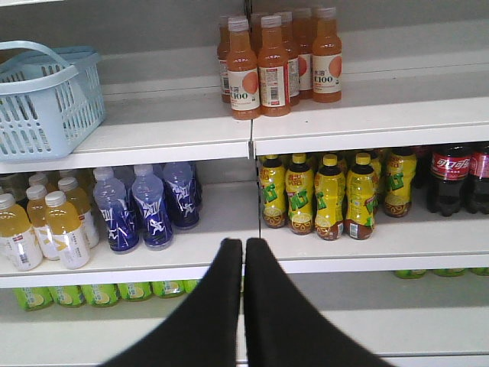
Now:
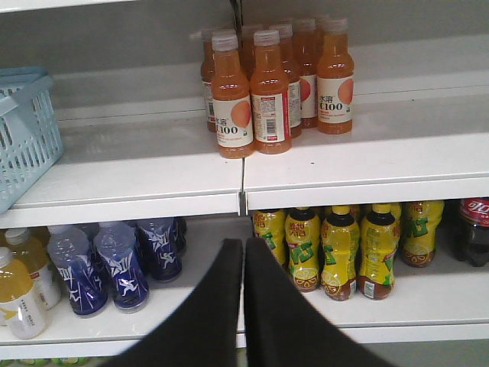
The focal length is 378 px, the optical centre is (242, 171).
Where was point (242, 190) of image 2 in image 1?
[251, 140]
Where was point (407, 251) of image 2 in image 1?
[387, 203]
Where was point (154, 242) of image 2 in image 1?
[177, 194]
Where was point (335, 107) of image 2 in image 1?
[327, 79]
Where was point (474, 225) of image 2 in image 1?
[443, 180]
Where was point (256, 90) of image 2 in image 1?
[262, 64]
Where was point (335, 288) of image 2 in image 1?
[326, 229]
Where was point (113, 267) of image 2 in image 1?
[146, 210]
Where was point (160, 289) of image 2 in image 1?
[182, 234]
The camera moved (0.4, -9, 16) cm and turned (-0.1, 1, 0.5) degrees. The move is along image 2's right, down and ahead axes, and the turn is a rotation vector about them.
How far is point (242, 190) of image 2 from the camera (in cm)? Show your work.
In image 1: (251, 140)
Lens distortion: small
Corrected for the turn = (251, 140) rotated by (0.1, -1, -0.5) degrees = (244, 139)
Parallax in y = 139 - 190 = -51 px
Pixels from centre = 139 - 171 = -32 px
Depth = (focal length * move down - pixels from centre * move ahead) / parallax = (378 * (-9) - (-32) * 16) / (-51) = (-3402 - (-512)) / (-51) = -2890 / (-51) = 56.7 cm
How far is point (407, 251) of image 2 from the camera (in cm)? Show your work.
In image 1: (387, 203)
Lens distortion: small
Corrected for the turn = (387, 203) rotated by (0.1, -1, -0.5) degrees = (380, 201)
Parallax in y = 201 - 251 = -50 px
Pixels from centre = 201 - 171 = 30 px
Depth = (focal length * move down - pixels from centre * move ahead) / parallax = (378 * (-9) - 30 * 16) / (-50) = (-3402 - 480) / (-50) = -3882 / (-50) = 77.6 cm
